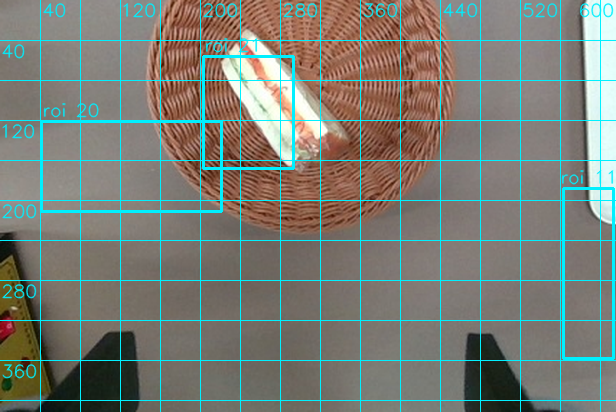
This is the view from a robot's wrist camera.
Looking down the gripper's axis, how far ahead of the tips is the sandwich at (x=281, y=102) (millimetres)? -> Looks like 341 millimeters.
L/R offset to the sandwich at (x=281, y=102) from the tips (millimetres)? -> From here, 43 millimeters to the left.
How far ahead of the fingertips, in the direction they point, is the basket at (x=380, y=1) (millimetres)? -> About 417 millimeters, forward only.
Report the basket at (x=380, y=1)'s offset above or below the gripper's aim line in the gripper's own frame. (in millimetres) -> Shift 143 millimeters up to line up.
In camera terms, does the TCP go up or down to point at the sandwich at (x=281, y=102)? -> Go up.
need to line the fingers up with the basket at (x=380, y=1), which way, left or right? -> Right, judging by the image.
